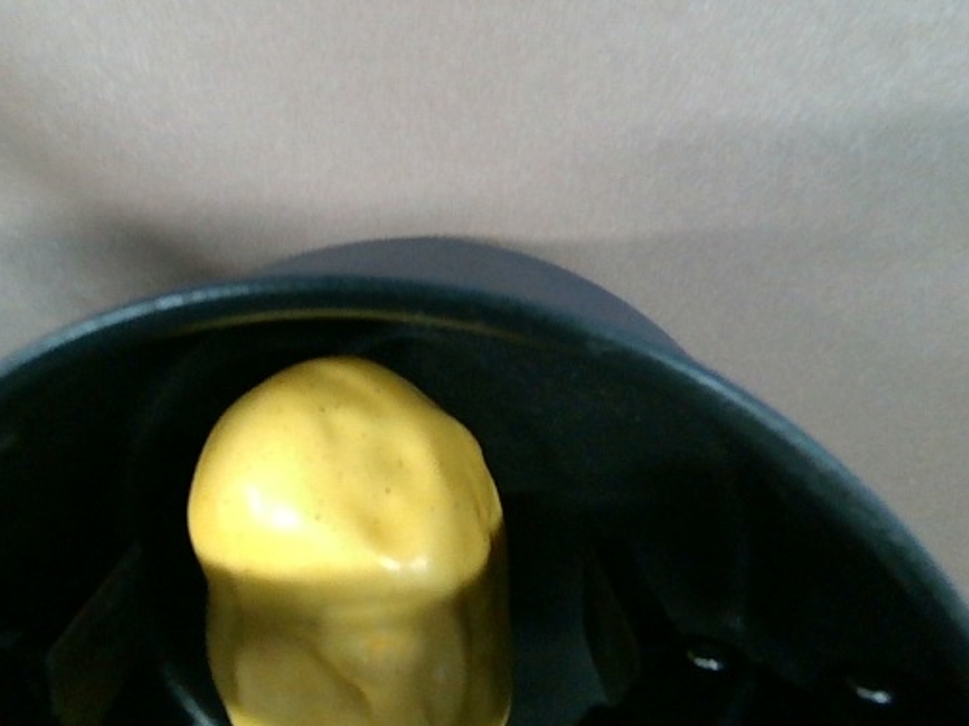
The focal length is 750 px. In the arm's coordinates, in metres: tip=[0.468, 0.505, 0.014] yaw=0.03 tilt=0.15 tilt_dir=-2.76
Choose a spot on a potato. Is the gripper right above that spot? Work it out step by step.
Potato: at (345, 528)
Where the gripper would land: (366, 551)
Offset right in the image ~ 0.004 m
Offset up in the image ~ 0.026 m
Image right, in the arm's axes = (cos(yaw), sin(yaw)) = (cos(0.03), sin(0.03)) = (1.000, 0.030)
Image up, in the arm's axes = (-sin(yaw), cos(yaw)) = (-0.030, 1.000)
Move = offset right * image right + offset up * image up = 0.004 * (1.000, 0.030) + 0.026 * (-0.030, 1.000) = (0.003, 0.026) m
Goal = tip + move = (0.468, 0.505) + (0.003, 0.026) = (0.471, 0.531) m
Distance to move = sqrt(0.003**2 + 0.026**2) = 0.026 m
Lined up (within 0.02 m)? 0.026 >= 0.02, so no
